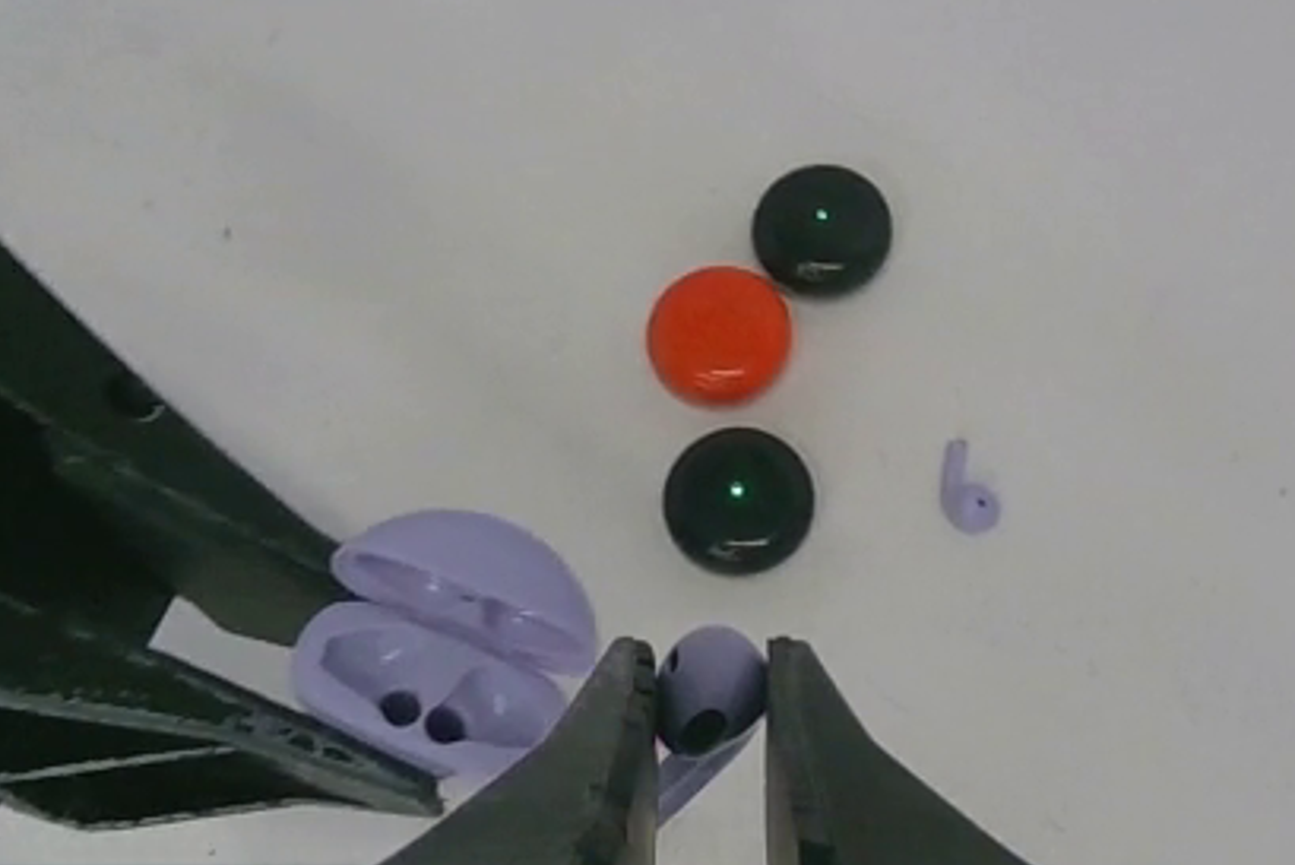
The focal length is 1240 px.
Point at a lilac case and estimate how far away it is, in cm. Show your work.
Location: (438, 670)
Endpoints: (391, 752), (506, 523)
Apparent span = sqrt((506 - 391)^2 + (752 - 523)^2) = 256 px
True span ≈ 4.3 cm
Distance from the camera = focal length * true span / apparent span = 1240 * 4.3 / 256 = 20.8 cm
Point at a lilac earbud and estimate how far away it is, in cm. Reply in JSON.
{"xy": [710, 679], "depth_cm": 13.7}
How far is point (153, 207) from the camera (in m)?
0.46
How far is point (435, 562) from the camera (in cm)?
20.0
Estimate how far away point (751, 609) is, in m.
0.40
